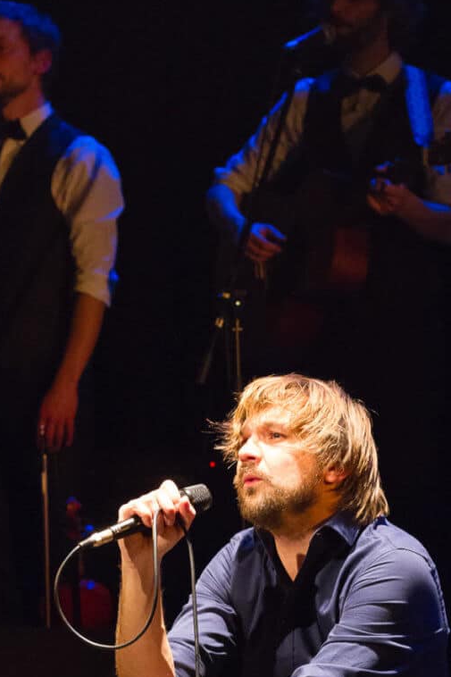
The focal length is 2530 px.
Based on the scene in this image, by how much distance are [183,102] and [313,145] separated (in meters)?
0.96

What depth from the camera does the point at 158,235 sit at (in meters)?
10.3

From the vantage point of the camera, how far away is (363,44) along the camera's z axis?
31.5ft

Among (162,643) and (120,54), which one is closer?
(162,643)

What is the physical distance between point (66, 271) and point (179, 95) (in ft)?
2.86

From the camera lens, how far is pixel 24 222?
34.7ft

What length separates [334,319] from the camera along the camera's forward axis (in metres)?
9.22

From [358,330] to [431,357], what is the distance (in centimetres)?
36

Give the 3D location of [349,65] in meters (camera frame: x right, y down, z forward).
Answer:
(0.47, -1.03, 9.59)

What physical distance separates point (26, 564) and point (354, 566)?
16.7 feet

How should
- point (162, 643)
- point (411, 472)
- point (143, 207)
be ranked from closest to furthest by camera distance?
point (162, 643), point (411, 472), point (143, 207)

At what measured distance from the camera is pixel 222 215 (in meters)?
9.98

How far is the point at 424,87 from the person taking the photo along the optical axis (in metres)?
9.29

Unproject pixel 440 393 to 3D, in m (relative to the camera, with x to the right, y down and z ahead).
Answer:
(0.75, 0.19, 8.88)

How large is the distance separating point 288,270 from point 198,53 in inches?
53.8

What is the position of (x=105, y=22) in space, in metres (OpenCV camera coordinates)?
(-0.50, -1.33, 10.71)

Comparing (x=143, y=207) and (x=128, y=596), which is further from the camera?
(x=143, y=207)

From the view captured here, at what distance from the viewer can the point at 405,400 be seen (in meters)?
9.02

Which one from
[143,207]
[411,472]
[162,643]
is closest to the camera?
[162,643]

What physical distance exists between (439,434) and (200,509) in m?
3.98

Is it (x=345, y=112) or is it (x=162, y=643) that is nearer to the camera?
(x=162, y=643)

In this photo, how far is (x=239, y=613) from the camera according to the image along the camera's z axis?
559 centimetres

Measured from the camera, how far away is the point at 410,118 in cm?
922
